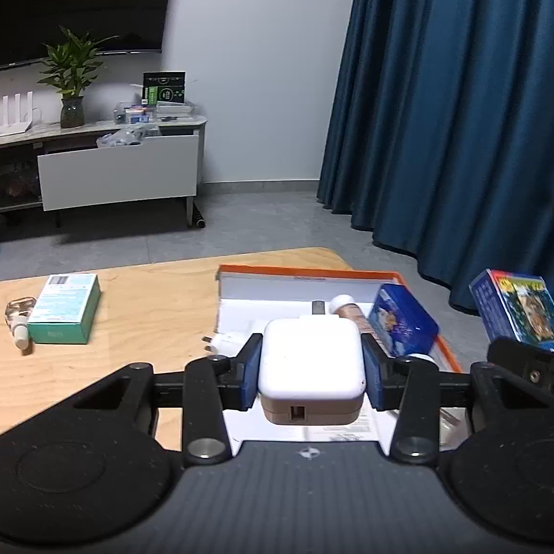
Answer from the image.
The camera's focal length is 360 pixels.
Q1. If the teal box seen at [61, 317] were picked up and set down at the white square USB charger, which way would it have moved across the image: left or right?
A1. right

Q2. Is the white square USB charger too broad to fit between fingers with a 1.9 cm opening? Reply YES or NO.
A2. YES.

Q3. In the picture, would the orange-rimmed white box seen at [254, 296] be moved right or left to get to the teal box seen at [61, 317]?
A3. left

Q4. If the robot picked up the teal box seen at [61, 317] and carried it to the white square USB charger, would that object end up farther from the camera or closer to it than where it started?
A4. closer

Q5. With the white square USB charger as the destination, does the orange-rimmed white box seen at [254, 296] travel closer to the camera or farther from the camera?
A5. closer

